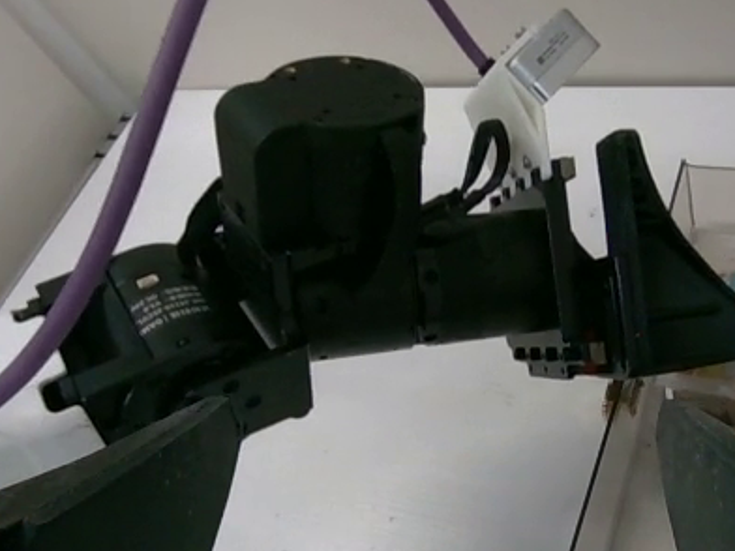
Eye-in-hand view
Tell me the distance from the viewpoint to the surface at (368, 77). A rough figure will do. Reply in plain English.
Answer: The distance between the lens and the surface at (368, 77) is 10 inches.
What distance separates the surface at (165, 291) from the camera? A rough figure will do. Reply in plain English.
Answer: The distance from the camera to the surface at (165, 291) is 11 inches.
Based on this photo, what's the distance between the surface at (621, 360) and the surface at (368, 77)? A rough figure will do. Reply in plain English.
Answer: Taking depth into account, the surface at (621, 360) and the surface at (368, 77) are 6 inches apart.
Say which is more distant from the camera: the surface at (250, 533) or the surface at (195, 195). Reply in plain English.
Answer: Measured from the camera, the farther of the surface at (250, 533) and the surface at (195, 195) is the surface at (195, 195).
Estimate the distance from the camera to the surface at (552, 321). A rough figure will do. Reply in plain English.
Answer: The z-distance from the camera to the surface at (552, 321) is 12 inches.
